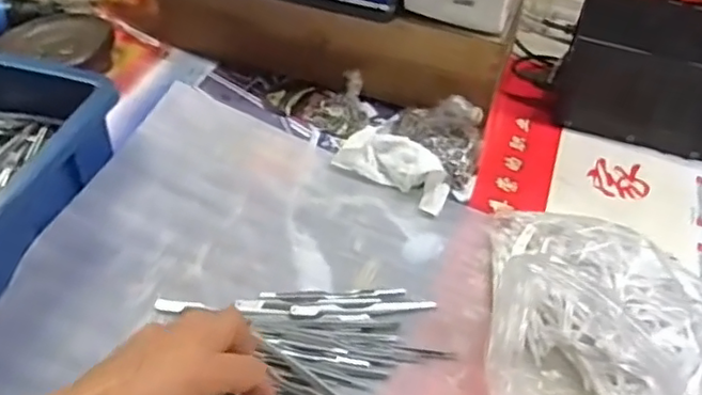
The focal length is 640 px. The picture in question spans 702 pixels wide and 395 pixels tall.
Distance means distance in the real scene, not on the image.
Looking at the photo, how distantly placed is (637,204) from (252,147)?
1.122 feet

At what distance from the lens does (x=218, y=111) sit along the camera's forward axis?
0.583 meters

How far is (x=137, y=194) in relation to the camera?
1.756 feet

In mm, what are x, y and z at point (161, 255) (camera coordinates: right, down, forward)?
(-143, 44, 509)

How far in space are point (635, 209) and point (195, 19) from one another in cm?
45.4

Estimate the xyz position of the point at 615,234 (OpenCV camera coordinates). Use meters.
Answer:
(0.197, 0.027, 0.462)

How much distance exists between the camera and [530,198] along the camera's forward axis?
554mm

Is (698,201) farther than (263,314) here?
Yes

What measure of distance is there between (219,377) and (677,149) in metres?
0.468

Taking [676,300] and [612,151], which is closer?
[676,300]

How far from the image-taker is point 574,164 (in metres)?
0.578

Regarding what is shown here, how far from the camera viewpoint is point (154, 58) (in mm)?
682

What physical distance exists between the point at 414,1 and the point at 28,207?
0.335 meters

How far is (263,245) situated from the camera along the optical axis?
516mm

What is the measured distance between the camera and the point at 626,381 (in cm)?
41.6

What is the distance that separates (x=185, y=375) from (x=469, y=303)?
0.226 m

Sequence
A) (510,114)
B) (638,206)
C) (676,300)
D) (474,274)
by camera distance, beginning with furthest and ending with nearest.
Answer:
(510,114), (638,206), (474,274), (676,300)

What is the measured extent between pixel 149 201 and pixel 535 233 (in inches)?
12.06

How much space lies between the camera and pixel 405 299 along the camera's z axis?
477 mm

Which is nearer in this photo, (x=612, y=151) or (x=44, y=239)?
(x=44, y=239)

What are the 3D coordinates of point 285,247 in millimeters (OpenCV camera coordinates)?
(-50, 39, 515)

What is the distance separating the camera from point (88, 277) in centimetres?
49.4

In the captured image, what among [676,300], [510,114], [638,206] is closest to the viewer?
[676,300]
